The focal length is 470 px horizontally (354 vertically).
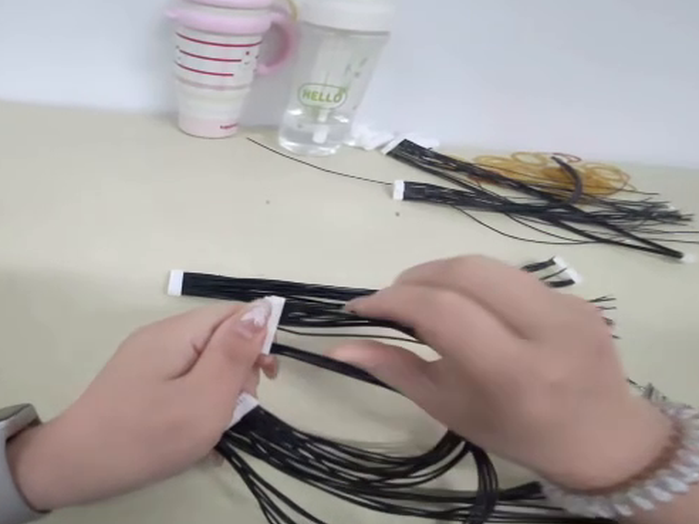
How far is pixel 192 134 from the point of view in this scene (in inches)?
21.28

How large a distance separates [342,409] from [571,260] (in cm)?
29.1

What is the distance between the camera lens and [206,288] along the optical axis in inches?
11.98

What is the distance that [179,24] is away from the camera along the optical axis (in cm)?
45.7

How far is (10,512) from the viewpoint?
124 millimetres

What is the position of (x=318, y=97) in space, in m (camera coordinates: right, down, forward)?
(-0.036, -0.216, 0.500)

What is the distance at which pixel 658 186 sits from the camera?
2.191 feet

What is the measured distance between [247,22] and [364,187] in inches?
9.05

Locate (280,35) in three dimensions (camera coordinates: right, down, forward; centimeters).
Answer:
(-7.9, -31.8, 53.2)

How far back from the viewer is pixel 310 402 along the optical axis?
0.25 m

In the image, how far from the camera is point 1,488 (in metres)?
0.12

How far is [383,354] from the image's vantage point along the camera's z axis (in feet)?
0.62

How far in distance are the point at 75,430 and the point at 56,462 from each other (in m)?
0.01

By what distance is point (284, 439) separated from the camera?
181 millimetres

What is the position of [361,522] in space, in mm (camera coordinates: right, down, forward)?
(6, 155, 201)
